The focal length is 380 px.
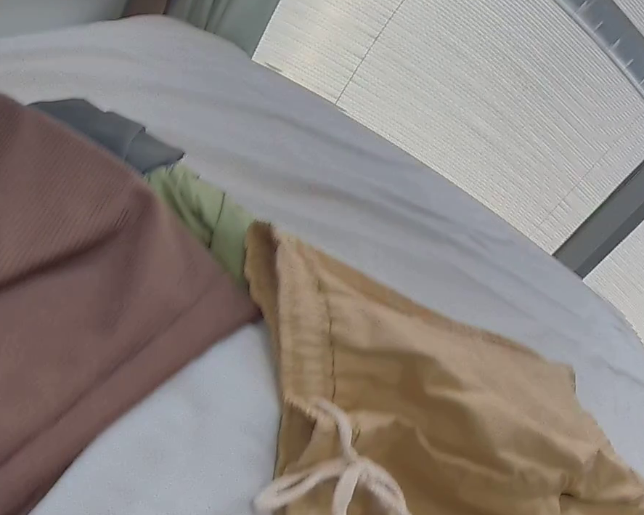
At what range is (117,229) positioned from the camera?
8.44 inches

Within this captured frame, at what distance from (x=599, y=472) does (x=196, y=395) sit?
32.5 cm

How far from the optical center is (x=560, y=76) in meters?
1.071

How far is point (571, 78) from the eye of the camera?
3.499 ft

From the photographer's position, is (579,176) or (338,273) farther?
(579,176)

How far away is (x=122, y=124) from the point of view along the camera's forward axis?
30.0 cm

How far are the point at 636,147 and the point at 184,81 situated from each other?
146.2 centimetres

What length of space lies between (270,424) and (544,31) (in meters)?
1.353

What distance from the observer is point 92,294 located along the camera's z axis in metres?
0.180

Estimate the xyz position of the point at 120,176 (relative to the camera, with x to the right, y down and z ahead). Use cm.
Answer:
(-12.7, -5.5, 23.8)

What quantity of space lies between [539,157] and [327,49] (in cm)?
78.4

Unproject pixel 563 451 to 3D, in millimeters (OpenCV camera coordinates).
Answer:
(165, 128, 199)

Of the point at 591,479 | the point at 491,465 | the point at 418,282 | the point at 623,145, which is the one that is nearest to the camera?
the point at 491,465

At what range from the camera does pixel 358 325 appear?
0.216m

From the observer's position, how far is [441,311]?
416 mm

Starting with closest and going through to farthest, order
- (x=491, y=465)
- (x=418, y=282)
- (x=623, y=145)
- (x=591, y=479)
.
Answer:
(x=491, y=465) < (x=591, y=479) < (x=418, y=282) < (x=623, y=145)

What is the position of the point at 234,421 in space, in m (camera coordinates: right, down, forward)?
(-0.045, 0.077, 0.175)

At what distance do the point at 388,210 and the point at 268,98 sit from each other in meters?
0.364

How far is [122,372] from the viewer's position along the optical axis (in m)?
0.157

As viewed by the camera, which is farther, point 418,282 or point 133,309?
point 418,282

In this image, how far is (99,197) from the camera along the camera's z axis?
21.8cm

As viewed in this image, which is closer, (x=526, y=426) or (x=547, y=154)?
(x=526, y=426)

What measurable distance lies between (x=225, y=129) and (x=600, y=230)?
54.02 inches
